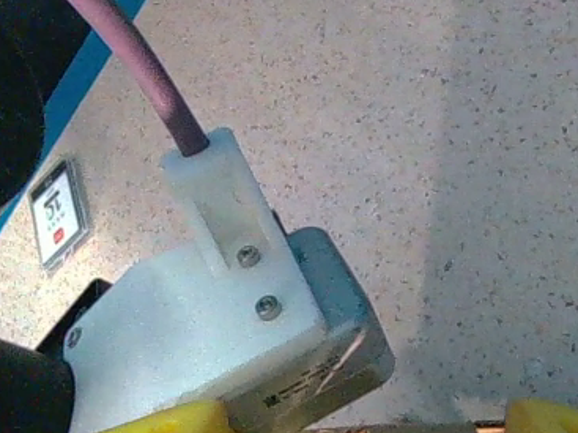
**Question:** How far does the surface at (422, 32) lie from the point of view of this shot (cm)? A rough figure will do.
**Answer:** About 35 cm.

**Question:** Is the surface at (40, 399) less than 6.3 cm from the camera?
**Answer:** No.

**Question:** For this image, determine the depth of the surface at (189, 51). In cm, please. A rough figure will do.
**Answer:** About 49 cm.

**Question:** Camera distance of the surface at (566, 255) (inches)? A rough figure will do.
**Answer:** About 10 in.

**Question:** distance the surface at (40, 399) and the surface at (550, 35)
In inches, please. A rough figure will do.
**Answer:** About 11 in.

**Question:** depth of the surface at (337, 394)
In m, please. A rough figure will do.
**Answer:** About 0.17 m.

